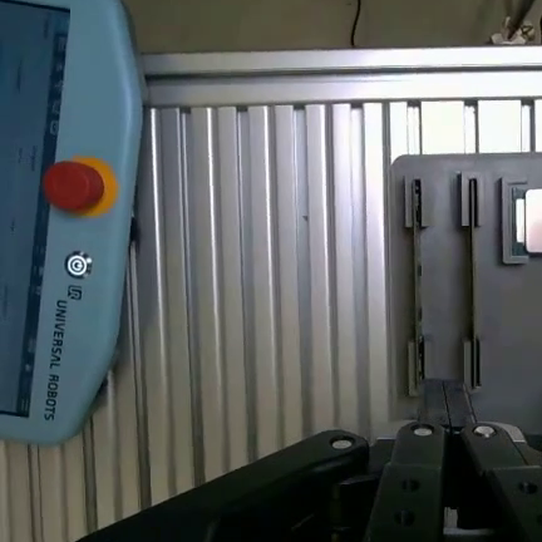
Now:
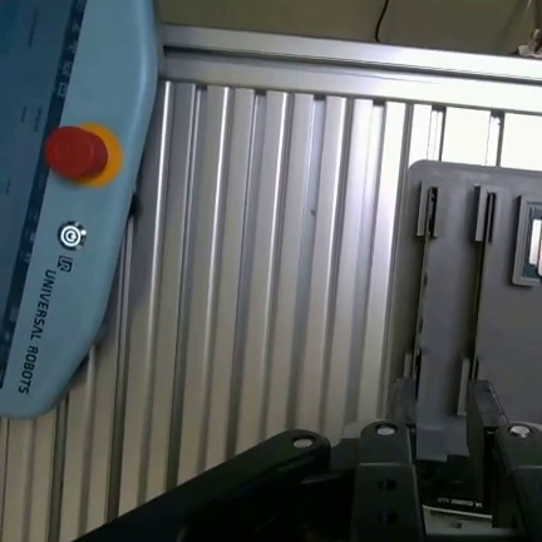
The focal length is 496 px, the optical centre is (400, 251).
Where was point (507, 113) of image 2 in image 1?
[480, 101]
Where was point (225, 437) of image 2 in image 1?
[246, 443]
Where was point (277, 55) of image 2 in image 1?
[254, 71]
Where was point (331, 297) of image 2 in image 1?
[332, 297]
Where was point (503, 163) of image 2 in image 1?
[482, 149]
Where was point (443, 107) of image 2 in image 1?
[418, 102]
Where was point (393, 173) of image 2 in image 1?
[377, 171]
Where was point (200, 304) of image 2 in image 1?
[207, 317]
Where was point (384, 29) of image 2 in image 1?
[359, 33]
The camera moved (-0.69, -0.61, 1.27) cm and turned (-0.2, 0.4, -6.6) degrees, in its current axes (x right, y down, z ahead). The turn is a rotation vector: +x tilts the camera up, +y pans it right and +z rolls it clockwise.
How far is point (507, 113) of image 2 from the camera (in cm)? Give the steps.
Match in image 1: (480, 101)
Lens distortion: small
Corrected for the turn = (480, 101) rotated by (0.2, -0.4, 6.6) degrees = (493, 109)
Parallax in x = 493 − 507 = -14 px
Pixels from centre = 493 − 400 = 93 px
Depth = (focal length × move right − pixels from centre × move ahead) ÷ parallax = (496 × (-0.69) − 93 × 1.27) ÷ (-14) = (-342.24 − 118.11) ÷ (-14) = -460.35 ÷ (-14) = 32.9 cm
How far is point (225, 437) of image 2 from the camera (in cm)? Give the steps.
Match in image 1: (246, 443)
Lens distortion: small
Corrected for the turn = (246, 443) rotated by (0.2, -0.4, 6.6) degrees = (221, 422)
Parallax in y = 422 − 437 = -15 px
Pixels from centre = 422 − 251 = 171 px
Depth = (focal length × move down − pixels from centre × move ahead) ÷ parallax = (496 × (-0.61) − 171 × 1.27) ÷ (-15) = (-302.56 − 217.17) ÷ (-15) = -519.73 ÷ (-15) = 34.6 cm
